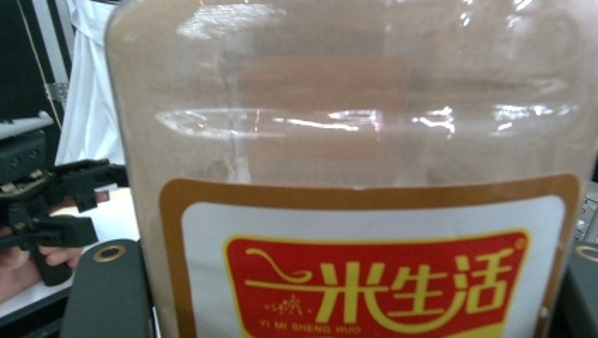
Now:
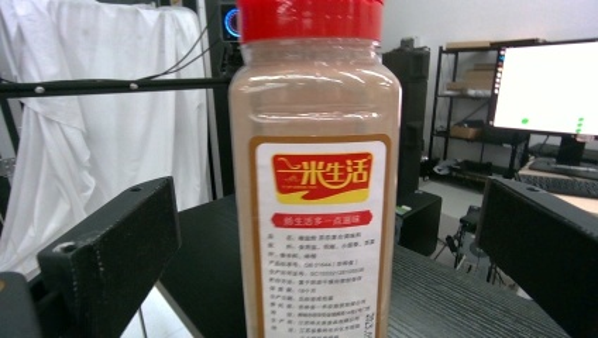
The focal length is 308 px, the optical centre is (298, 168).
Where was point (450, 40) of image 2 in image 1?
out of view
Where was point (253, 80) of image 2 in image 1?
moved
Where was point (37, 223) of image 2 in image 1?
[87, 148]
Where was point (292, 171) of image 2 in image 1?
moved
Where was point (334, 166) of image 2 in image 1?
moved
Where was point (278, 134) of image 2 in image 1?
moved
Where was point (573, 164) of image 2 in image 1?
out of view
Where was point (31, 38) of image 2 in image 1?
out of view
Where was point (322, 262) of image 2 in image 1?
out of view
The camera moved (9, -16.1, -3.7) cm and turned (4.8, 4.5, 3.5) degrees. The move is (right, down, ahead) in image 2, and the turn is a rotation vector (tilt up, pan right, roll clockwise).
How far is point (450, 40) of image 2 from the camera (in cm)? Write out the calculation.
Same point in image 1: out of view, so can't triangulate
Depth by eye: about 272.7 cm
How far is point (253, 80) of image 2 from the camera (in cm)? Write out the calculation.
Same point in image 1: it moved, so can't triangulate
Depth by eye: about 11.8 cm
